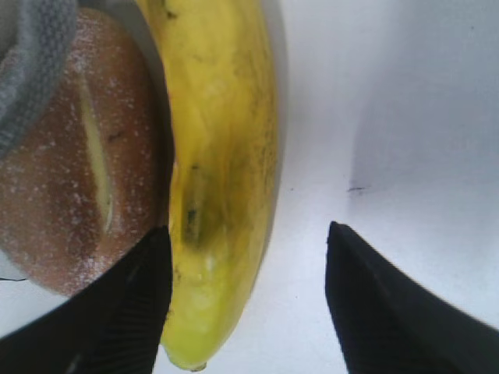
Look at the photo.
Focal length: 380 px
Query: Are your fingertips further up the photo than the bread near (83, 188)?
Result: nope
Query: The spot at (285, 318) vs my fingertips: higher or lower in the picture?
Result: lower
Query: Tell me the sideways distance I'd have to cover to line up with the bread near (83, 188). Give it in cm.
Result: 5.3 centimeters left
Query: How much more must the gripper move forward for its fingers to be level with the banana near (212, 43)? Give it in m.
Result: 0.021 meters
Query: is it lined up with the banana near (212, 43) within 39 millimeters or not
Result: nope
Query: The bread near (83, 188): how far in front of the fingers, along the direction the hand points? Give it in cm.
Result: 1.3 centimeters
